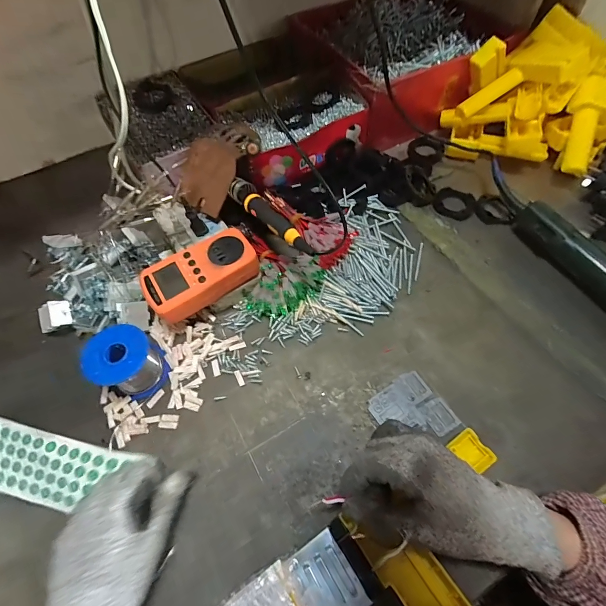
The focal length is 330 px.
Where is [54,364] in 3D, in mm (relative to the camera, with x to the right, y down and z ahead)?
(-288, 72, 383)

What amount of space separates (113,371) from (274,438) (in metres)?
0.174

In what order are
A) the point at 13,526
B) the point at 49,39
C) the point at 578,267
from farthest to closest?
the point at 49,39 > the point at 578,267 > the point at 13,526

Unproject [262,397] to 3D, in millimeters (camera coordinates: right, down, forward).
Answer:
(-45, 103, 362)

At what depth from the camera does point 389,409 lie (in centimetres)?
35.0

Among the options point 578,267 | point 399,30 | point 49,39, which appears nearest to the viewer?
point 578,267

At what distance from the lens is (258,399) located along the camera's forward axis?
36.1 centimetres

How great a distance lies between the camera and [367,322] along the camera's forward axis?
401 millimetres

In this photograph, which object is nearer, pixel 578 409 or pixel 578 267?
pixel 578 409

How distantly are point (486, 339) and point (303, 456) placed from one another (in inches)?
9.55

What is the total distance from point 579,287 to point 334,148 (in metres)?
0.373

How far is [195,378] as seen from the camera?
0.373 metres

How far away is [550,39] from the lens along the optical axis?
505mm

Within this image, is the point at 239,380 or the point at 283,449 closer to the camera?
the point at 283,449

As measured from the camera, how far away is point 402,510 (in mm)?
245

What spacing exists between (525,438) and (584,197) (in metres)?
0.373

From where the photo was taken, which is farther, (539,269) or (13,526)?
(539,269)

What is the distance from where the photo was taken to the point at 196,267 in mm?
372

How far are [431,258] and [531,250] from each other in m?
0.140

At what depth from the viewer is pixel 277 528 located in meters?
0.302

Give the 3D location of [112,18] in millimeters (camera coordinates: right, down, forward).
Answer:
(-273, -408, 473)

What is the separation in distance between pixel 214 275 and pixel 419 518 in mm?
291

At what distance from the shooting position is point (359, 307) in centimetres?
40.2
